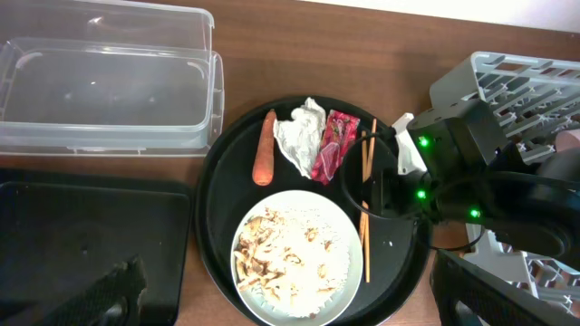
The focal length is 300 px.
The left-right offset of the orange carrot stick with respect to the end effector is 0.040m left.
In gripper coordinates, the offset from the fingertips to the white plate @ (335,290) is 0.064m right, 0.272m down and 0.224m forward.
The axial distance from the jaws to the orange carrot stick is 0.340m.
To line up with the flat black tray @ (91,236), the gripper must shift left.
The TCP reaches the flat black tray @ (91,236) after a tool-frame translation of 0.267m left, 0.188m down and 0.236m forward.
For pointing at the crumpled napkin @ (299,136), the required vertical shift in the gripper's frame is down.
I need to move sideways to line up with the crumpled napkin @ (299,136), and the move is 0.014m right.
